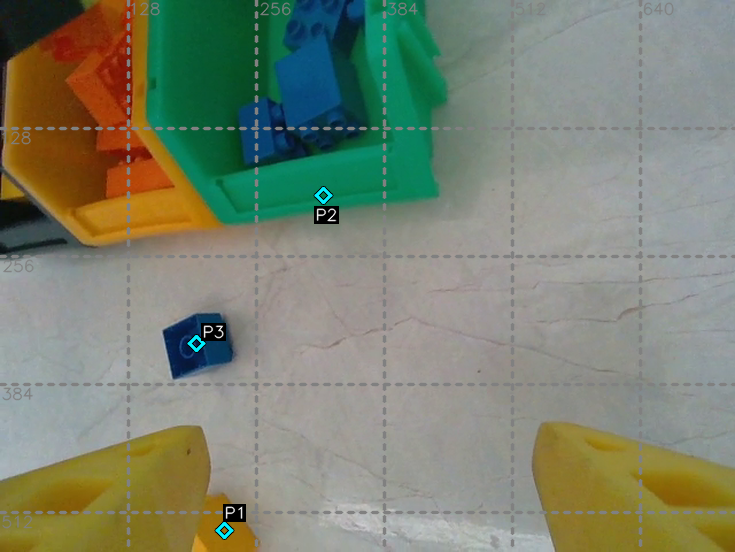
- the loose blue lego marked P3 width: 3.8cm.
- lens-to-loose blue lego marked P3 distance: 26.4cm.
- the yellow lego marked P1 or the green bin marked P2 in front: The green bin.
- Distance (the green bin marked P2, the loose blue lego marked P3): 12.2cm.
